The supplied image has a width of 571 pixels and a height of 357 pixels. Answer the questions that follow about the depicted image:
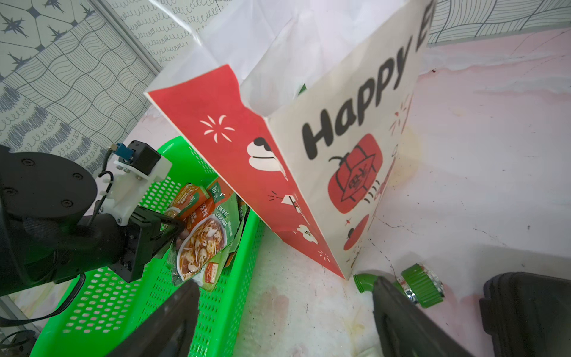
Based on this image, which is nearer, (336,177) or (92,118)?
(336,177)

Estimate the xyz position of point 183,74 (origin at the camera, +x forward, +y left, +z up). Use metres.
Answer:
(0.143, 0.071, 0.066)

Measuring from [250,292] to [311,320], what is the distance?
9.5 cm

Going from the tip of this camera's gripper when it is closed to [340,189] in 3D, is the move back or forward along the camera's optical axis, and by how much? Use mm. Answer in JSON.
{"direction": "forward", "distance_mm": 22}

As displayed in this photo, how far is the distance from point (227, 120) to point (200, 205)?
0.250 metres

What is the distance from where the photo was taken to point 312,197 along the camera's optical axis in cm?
10.5

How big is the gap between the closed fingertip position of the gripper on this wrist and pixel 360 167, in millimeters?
75

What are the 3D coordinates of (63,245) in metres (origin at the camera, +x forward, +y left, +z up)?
(0.170, 0.188, -0.057)

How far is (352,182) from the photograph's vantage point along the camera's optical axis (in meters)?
0.122

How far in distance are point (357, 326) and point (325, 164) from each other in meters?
0.237

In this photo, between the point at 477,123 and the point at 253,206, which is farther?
the point at 477,123

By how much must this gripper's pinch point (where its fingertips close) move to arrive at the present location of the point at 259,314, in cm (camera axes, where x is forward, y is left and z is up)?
(18.5, 3.3, -13.2)

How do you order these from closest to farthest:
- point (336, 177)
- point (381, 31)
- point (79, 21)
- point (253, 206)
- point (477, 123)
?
point (381, 31) → point (336, 177) → point (253, 206) → point (477, 123) → point (79, 21)

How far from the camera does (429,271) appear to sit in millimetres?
215

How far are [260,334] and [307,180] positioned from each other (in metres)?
0.266

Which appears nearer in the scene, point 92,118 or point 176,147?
point 176,147

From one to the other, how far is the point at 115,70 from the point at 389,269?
36.59 inches

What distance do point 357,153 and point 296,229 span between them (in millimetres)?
177

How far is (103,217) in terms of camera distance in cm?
22.9

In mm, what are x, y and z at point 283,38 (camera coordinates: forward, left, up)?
(220, -1, 139)

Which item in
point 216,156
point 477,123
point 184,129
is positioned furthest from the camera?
point 477,123

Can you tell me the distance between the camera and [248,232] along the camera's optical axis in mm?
237

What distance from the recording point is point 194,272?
29.0cm

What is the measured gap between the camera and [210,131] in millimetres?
134

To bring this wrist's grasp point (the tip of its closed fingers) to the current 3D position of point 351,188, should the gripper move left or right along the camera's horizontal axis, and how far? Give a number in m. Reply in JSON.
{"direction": "right", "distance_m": 0.043}

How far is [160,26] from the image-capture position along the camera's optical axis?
630 mm

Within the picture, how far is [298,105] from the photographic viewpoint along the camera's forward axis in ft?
0.223
